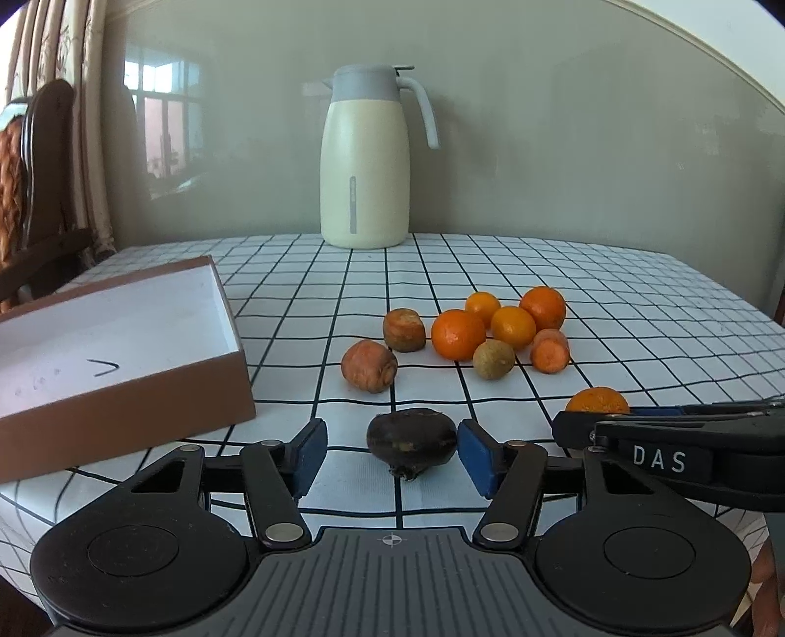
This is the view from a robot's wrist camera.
To be horizontally centred in the photo, the cardboard box at column 126, row 363 would need to move right.
Pushing the dried fruit at column 418, row 439 to the brown fruit at column 402, row 326 moves it, in depth from the camera, farther
With the dried fruit at column 418, row 439 as the reference, the cardboard box at column 126, row 363 lies to the left in the picture.
the brown fruit at column 402, row 326 is the destination; in depth from the camera, the cream thermos jug goes closer
